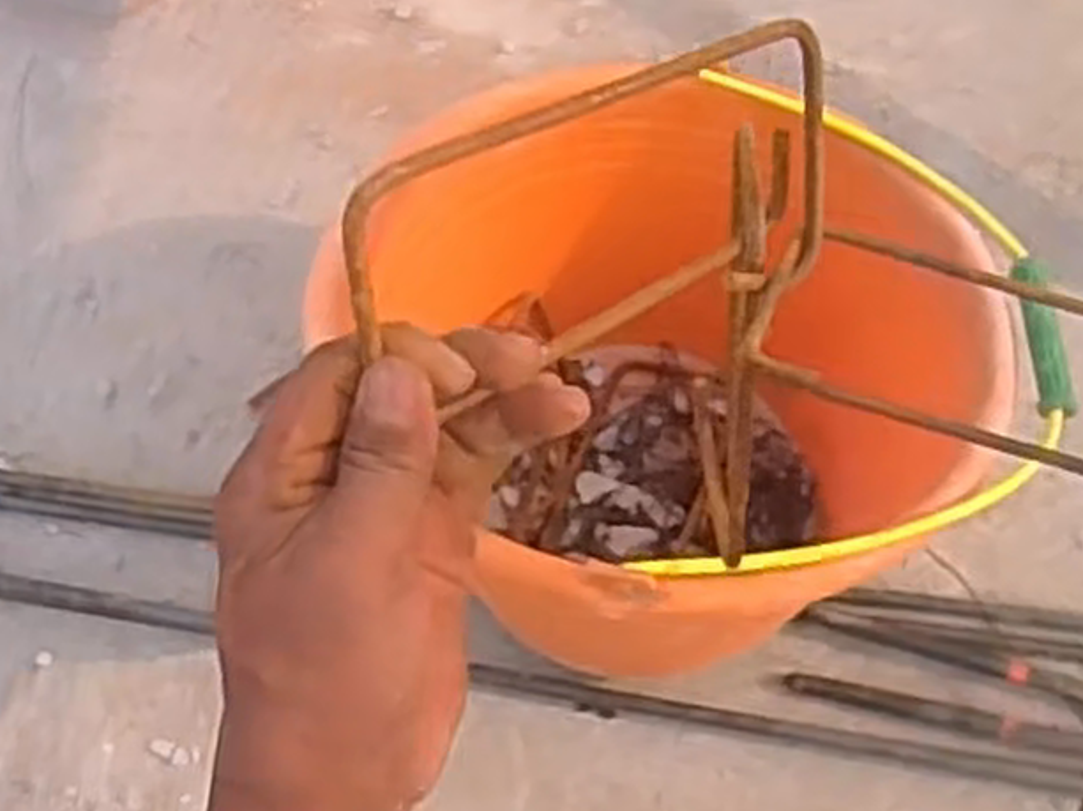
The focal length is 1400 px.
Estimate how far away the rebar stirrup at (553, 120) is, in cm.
38.4
